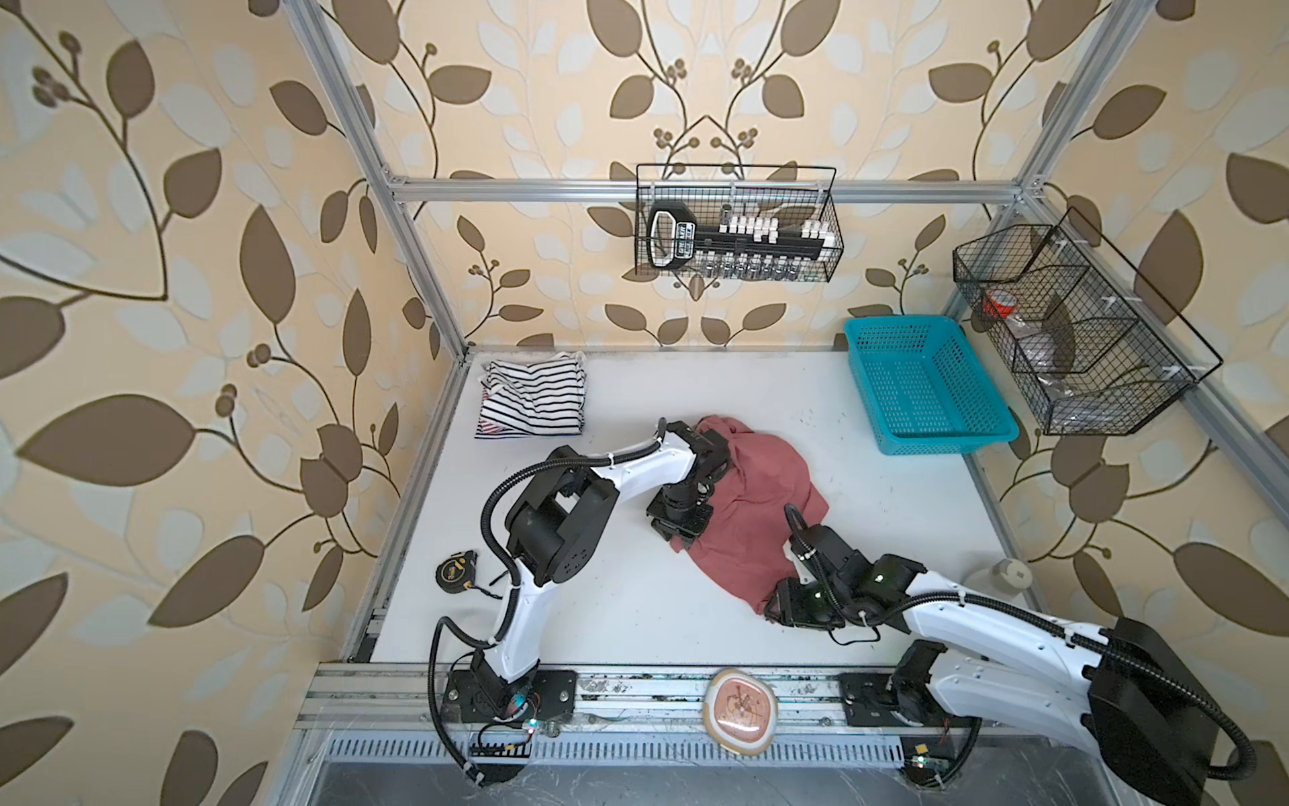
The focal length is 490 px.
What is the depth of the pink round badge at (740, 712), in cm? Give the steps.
Edge pixels: (703, 712), (778, 712)
Actual span ~ 10.8 cm
Span in the image = 778 - 703 = 75 px
Depth = focal length * actual span / span in the image = 490 * 10.8 / 75 = 70.6 cm
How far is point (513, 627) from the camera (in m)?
0.599
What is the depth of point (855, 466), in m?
1.050
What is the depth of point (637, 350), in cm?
123.7
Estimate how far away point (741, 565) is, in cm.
88.6
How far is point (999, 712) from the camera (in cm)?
56.1
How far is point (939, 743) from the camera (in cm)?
72.3
